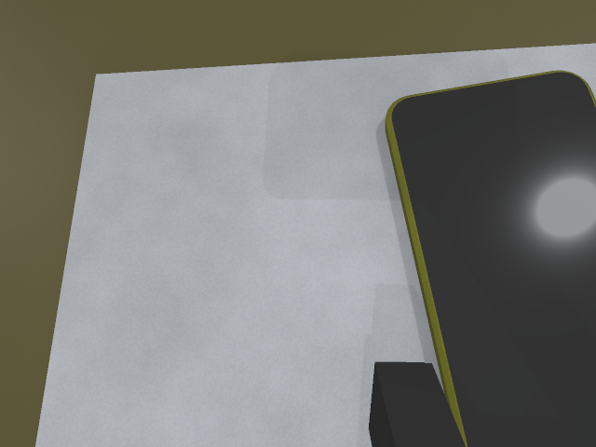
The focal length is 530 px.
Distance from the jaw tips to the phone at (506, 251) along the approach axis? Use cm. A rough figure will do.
~6cm.

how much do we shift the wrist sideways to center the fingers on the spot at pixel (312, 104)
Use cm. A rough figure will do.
Left 5cm.

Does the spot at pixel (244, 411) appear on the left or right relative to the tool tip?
Left.

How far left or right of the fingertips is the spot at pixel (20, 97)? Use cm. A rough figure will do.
Left 17cm.

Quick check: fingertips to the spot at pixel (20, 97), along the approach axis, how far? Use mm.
~138mm.

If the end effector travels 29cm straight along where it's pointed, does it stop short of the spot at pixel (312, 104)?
No.

